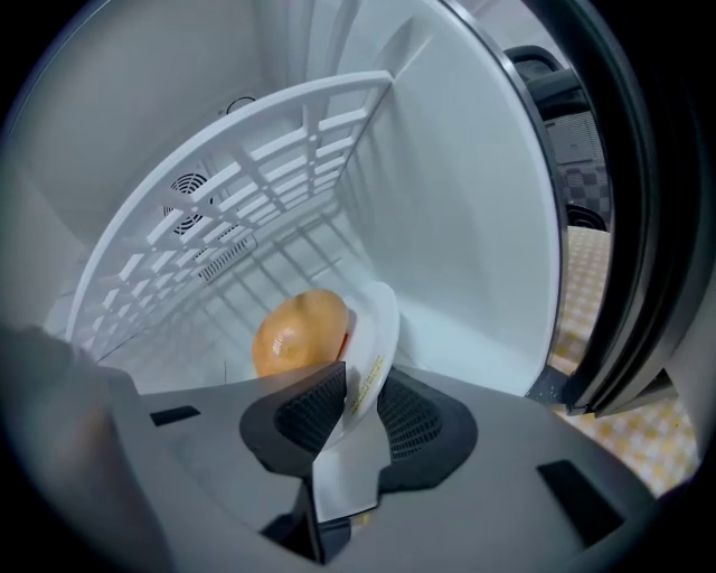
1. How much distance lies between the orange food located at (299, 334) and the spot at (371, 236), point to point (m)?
approx. 0.126 m
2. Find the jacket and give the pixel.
not in frame
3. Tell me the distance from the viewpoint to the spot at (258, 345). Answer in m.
approx. 0.122 m
